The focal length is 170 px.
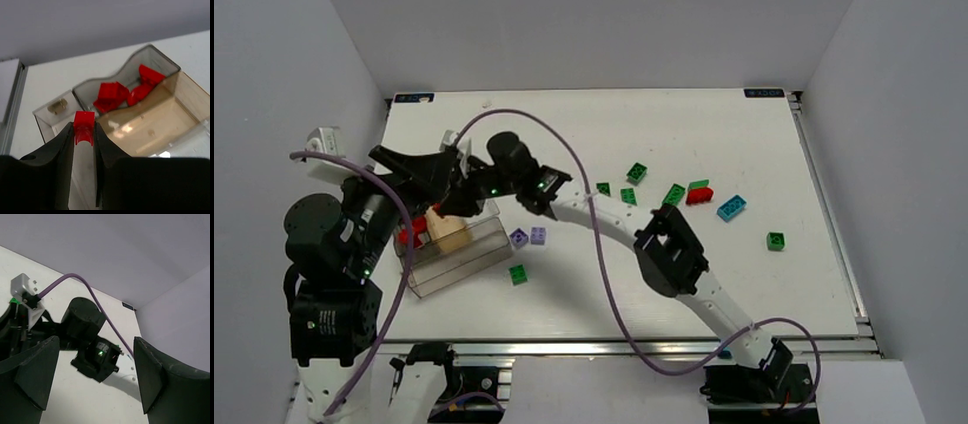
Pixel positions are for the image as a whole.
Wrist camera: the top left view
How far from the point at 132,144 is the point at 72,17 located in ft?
0.965

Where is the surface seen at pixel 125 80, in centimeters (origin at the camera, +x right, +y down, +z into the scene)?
(3.8, -4.7, 34.0)

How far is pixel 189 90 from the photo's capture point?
0.881 ft

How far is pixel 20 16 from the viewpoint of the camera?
1.187 feet

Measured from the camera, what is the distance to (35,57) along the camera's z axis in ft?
1.532

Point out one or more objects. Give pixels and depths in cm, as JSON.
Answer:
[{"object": "red brick", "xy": [84, 119], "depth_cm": 14.5}]

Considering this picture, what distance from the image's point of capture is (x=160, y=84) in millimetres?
263

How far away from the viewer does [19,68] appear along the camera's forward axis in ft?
1.485

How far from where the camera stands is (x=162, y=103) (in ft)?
1.032

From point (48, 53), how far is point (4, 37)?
11.1 cm

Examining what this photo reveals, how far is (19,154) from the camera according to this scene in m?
0.329

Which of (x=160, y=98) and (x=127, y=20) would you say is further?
(x=127, y=20)

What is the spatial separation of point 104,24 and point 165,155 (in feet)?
0.989

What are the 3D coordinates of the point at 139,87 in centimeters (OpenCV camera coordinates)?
(6.2, -3.2, 32.1)

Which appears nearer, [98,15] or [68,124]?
[68,124]

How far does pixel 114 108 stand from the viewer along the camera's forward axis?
324 mm

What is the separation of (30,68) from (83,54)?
0.145 meters

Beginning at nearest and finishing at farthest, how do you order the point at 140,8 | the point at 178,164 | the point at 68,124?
1. the point at 178,164
2. the point at 68,124
3. the point at 140,8
